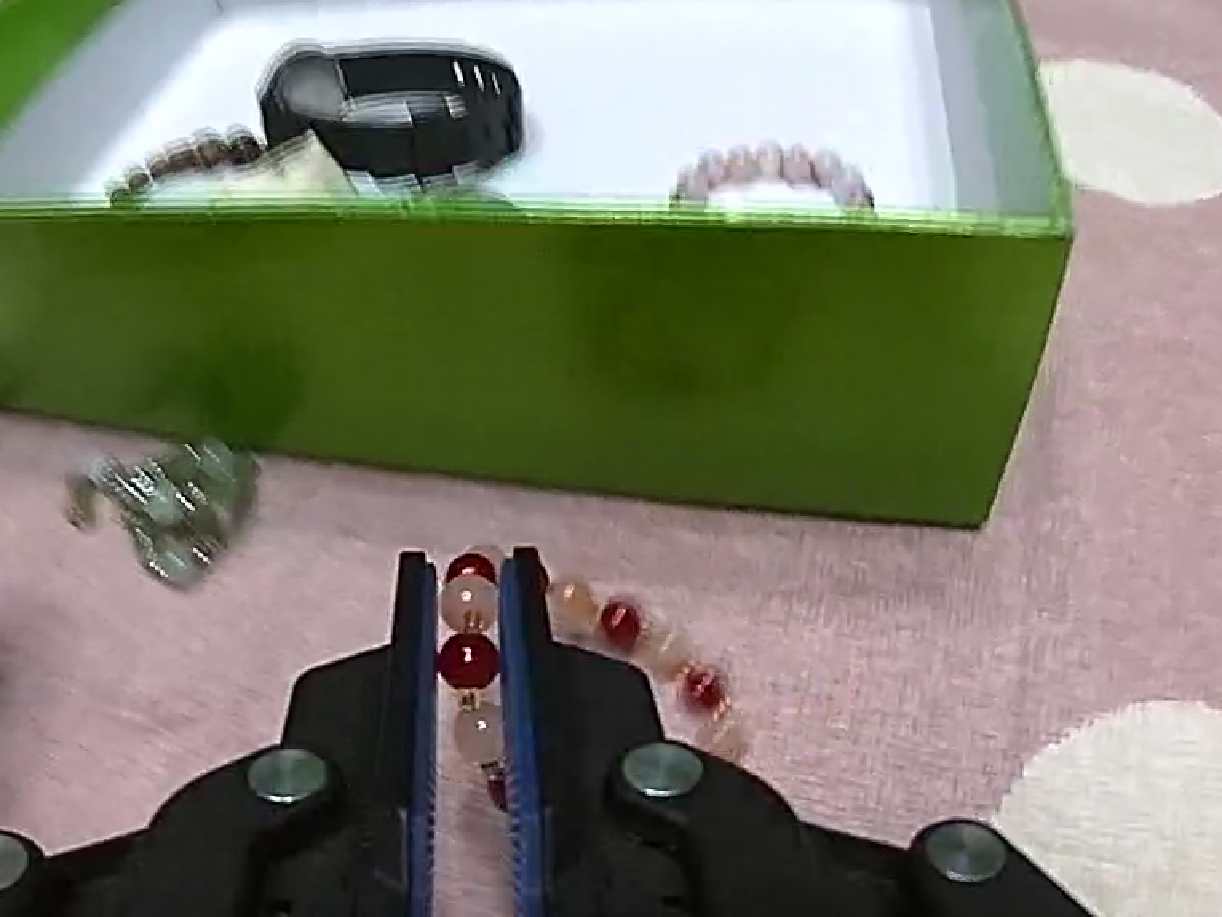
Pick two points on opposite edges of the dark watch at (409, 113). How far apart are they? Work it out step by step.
Actual size ≈ 7.2 cm
Opposite edges: (260, 111), (521, 115)
Apparent size = √((521 - 260)² + (115 - 111)²) = 261 px
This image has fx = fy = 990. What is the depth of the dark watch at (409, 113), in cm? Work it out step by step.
Depth = focal length · actual size / apparent size = 990 · 7.2 / 261 = 27.3 cm
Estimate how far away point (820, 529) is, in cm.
17.3
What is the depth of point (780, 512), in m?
0.178
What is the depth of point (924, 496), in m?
0.160
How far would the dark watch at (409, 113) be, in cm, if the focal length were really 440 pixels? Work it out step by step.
Depth = focal length · actual size / apparent size = 440 · 7.2 / 261 = 12.1 cm
